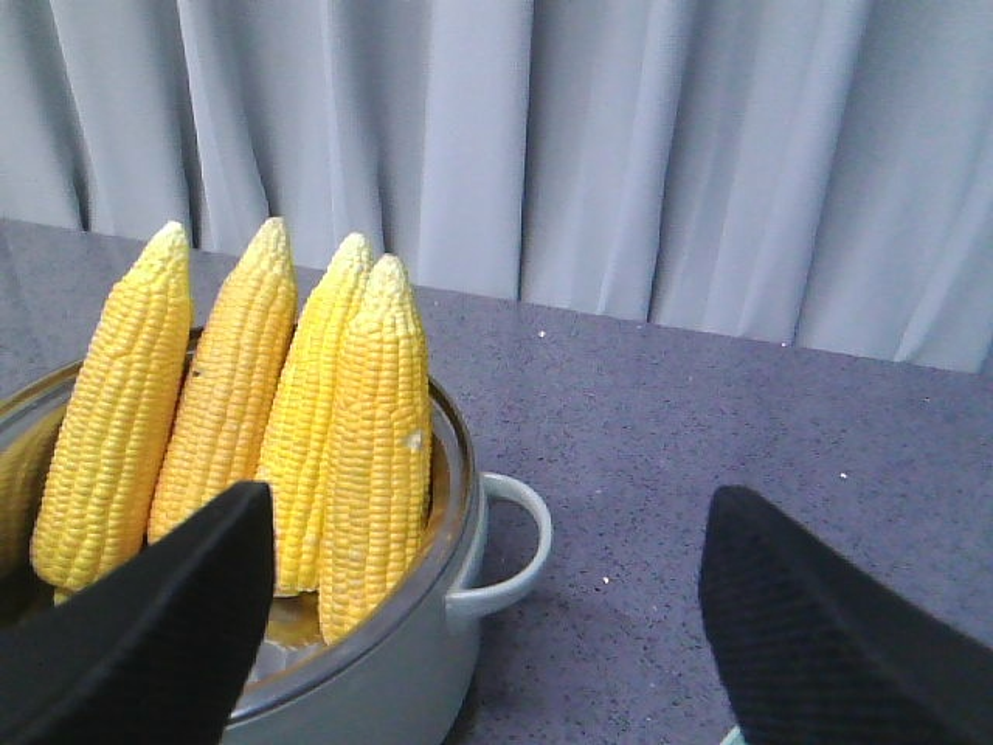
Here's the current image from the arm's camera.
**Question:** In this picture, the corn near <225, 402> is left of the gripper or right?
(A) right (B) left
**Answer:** (B)

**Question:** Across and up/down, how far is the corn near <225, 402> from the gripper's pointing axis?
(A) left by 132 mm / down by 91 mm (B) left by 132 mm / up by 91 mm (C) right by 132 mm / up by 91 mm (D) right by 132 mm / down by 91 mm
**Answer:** (A)

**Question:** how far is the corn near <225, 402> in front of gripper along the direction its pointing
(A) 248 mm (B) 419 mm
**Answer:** (A)

